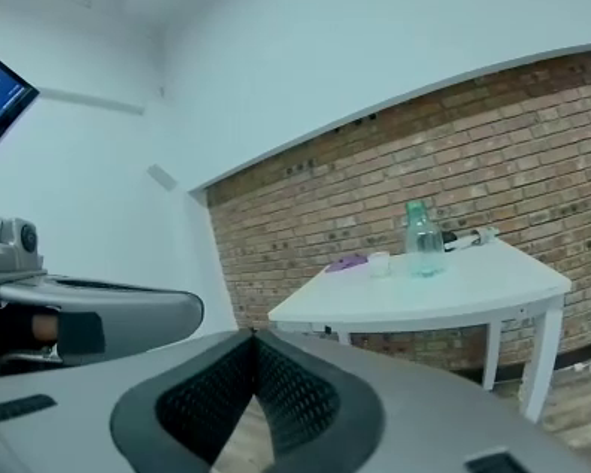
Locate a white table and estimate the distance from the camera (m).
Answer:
[427, 299], 0.566 m

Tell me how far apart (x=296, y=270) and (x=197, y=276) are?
0.72 m

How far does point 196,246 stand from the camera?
1.52 metres

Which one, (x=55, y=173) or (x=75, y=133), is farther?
(x=75, y=133)

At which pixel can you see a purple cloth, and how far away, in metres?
[348, 264], 1.081 metres

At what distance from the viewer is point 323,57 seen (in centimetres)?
92.0

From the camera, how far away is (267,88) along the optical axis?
1.07 metres

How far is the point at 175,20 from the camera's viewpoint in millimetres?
1293

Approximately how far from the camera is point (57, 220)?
813 mm

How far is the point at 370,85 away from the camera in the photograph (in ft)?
2.84

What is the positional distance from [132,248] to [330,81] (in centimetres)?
148.6

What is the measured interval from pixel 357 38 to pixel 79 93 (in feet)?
5.58

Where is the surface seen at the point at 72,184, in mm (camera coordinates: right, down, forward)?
(-1271, -285, 891)

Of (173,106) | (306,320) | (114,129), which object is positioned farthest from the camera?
(173,106)

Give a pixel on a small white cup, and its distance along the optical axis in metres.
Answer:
(379, 264), 0.800 metres

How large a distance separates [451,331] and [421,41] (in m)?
1.33

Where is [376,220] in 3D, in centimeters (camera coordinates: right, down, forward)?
(39.9, -7.7, 109.8)

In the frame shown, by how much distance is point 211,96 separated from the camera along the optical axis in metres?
1.25

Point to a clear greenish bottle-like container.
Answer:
(424,239)

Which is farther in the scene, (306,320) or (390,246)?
(390,246)

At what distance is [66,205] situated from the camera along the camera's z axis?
86.0 centimetres
